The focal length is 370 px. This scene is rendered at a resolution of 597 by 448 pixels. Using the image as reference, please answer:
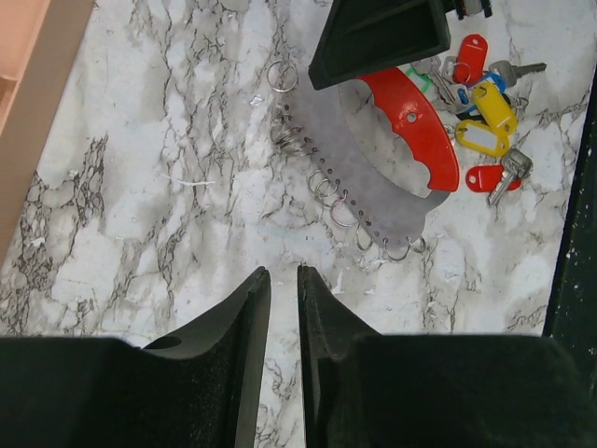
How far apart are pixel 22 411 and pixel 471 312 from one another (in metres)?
0.31

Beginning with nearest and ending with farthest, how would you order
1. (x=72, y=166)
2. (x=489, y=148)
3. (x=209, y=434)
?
(x=209, y=434), (x=72, y=166), (x=489, y=148)

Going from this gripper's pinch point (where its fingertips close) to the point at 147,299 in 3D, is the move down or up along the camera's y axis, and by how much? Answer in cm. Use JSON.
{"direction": "down", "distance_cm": 3.3}

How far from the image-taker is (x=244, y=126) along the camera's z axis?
11.17 inches

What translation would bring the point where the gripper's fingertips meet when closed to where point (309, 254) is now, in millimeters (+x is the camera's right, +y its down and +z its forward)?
(13, 1, 133)

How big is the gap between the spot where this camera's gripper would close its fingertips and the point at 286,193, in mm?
142

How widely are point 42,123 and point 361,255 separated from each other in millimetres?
254

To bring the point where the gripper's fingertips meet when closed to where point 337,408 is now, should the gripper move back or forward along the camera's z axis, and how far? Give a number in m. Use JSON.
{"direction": "back", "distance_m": 0.098}

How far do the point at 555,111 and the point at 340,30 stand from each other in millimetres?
233

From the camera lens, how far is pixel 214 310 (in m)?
0.10

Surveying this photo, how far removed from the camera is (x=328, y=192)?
0.941 feet

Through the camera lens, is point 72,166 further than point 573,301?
No

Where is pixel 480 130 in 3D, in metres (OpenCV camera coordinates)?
(0.147, -0.081, 0.299)

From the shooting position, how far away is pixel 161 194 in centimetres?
27.4

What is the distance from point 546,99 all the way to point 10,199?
426 mm

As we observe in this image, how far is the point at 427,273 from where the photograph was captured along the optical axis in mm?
290

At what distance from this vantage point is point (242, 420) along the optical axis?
82 millimetres

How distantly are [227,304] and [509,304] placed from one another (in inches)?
10.83

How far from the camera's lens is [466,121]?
0.30 meters

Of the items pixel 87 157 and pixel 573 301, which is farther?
pixel 573 301

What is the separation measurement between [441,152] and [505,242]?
11.2cm

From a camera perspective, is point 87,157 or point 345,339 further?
point 87,157

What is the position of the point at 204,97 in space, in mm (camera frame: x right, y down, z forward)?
(-75, -102, 282)

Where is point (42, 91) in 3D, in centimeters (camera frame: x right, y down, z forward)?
(-18.0, -9.6, 25.1)

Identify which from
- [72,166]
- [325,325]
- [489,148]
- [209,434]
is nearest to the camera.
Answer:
[209,434]

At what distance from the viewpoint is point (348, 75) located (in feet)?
0.66

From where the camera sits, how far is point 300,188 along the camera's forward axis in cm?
28.5
